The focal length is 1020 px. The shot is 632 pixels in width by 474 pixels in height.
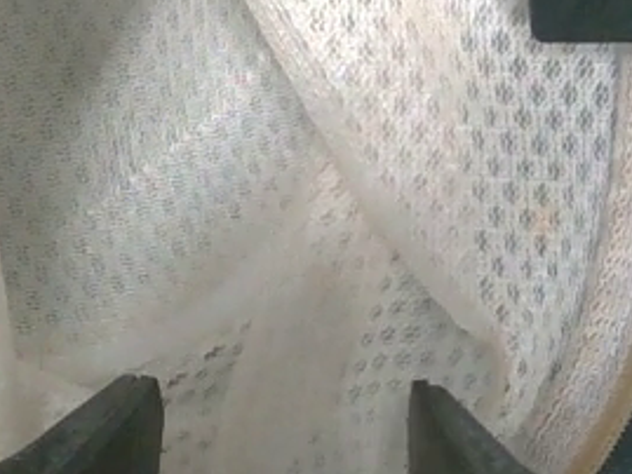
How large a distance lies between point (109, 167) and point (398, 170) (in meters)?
0.056

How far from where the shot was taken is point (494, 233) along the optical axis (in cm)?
15.6

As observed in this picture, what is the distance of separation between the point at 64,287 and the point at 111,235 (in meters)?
0.012

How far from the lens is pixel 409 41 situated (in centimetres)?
15.2

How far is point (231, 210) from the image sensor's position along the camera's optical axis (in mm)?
188

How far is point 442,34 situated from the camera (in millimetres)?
151

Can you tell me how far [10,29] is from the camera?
0.170 meters

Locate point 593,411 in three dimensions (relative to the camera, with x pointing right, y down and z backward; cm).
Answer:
(4.4, 2.8, -15.8)

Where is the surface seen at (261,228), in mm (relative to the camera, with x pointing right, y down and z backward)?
(-10, -1, -190)

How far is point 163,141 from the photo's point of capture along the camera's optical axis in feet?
0.602

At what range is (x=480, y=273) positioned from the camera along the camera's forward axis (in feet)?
0.515

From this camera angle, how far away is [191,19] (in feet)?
0.594

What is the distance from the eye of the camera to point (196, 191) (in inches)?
7.33

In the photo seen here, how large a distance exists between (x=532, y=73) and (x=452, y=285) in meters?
0.034

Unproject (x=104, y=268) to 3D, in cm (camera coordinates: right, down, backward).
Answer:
(-3.8, 0.6, -18.3)

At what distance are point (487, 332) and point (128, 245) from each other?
6.7 cm
